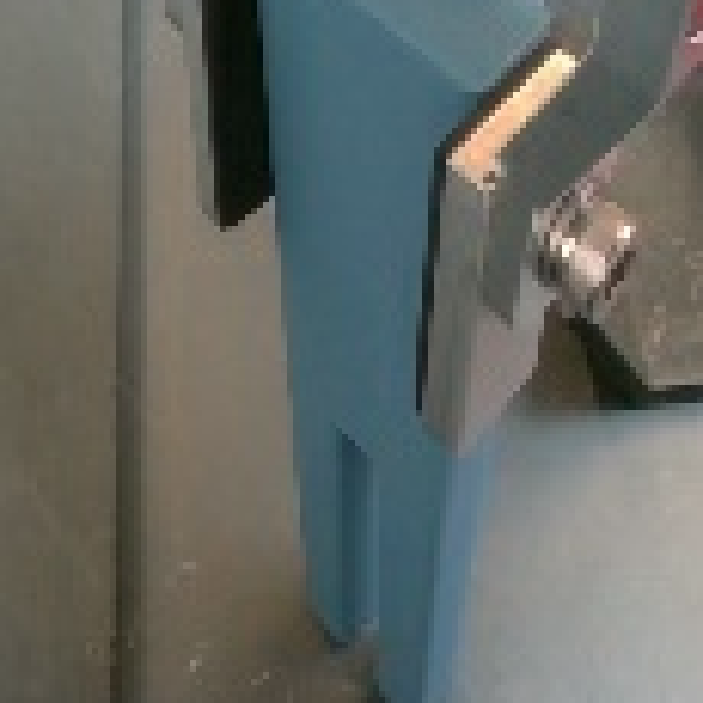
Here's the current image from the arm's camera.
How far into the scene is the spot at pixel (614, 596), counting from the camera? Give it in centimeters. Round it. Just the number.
25

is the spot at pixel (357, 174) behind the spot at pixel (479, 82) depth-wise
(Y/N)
Y

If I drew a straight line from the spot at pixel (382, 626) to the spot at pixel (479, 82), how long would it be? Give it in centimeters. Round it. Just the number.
12

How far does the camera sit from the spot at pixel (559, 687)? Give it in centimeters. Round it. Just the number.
23

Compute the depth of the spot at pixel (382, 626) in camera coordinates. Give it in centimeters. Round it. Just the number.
21

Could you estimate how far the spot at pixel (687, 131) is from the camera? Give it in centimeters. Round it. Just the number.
31

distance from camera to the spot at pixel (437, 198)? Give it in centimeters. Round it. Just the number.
12

